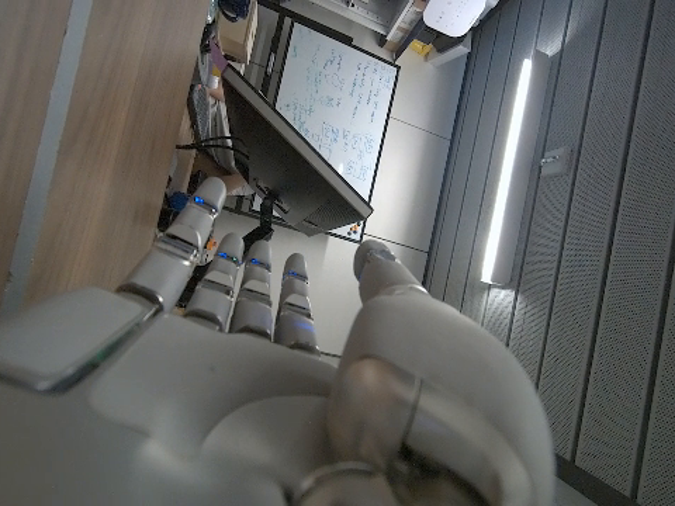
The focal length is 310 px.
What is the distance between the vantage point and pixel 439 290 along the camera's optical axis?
7.448 ft

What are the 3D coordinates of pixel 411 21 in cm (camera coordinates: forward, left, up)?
(213.6, -47.8, 141.3)

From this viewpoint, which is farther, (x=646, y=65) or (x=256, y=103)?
(x=646, y=65)

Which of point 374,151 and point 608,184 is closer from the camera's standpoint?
point 608,184

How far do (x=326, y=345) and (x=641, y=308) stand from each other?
1.647 metres

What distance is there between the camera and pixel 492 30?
2.342 metres

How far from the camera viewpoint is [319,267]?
87.89 inches

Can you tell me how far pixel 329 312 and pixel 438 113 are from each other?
5.373ft

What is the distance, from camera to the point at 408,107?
2.416 meters

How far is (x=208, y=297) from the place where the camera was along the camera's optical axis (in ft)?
0.411

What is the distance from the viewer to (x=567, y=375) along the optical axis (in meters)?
1.396

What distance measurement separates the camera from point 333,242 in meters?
2.252

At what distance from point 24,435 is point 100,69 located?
0.864 feet

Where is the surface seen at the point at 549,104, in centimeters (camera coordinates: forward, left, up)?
(177.1, -112.2, 73.1)

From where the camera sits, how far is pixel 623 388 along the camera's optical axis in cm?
121.1

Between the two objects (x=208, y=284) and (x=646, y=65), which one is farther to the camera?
(x=646, y=65)

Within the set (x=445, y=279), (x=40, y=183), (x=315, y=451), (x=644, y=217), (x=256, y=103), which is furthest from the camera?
(x=445, y=279)

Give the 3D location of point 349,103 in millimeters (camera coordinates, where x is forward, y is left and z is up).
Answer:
(2101, -70, 918)

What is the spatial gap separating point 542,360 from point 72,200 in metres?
1.792

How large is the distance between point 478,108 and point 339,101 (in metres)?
1.009

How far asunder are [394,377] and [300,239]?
7.084 feet

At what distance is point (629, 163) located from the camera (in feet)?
4.429

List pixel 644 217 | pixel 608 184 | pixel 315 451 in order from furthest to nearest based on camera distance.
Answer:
pixel 608 184
pixel 644 217
pixel 315 451
